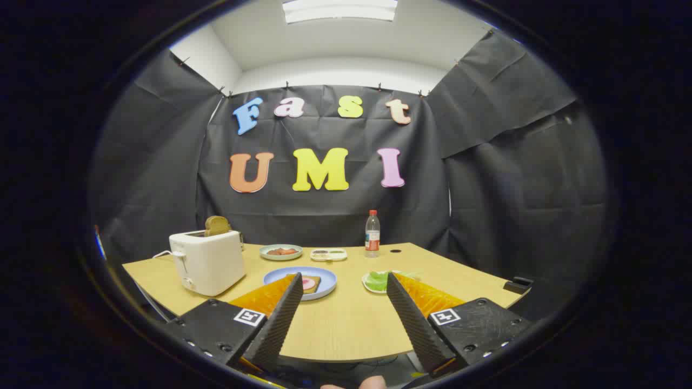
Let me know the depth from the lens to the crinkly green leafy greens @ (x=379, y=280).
42.9 centimeters.

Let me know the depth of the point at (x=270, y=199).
102.9 centimeters.

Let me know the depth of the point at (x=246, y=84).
102.2 centimeters.

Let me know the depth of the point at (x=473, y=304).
5.9 centimeters.

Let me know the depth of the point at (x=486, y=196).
76.1 centimeters.

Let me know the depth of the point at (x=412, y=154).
113.4 centimeters.

